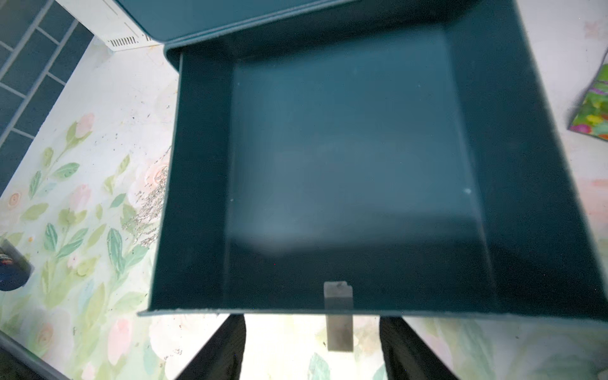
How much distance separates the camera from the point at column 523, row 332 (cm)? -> 17 cm.
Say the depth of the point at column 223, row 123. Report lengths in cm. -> The point at column 223, row 123 sits about 15 cm away.
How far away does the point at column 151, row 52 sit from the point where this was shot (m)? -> 0.39 m or so.
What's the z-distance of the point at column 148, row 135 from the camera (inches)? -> 13 in or so.
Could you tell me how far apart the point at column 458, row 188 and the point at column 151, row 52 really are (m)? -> Roughly 0.52 m.
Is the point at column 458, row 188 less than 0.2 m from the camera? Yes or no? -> yes
